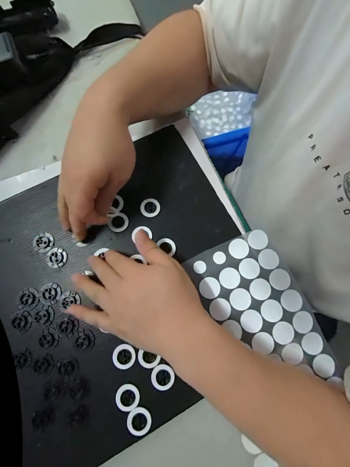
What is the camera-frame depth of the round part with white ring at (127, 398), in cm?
24.4
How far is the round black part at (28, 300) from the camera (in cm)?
26.5
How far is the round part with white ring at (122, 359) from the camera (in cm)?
25.1
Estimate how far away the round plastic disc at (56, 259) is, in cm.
27.8
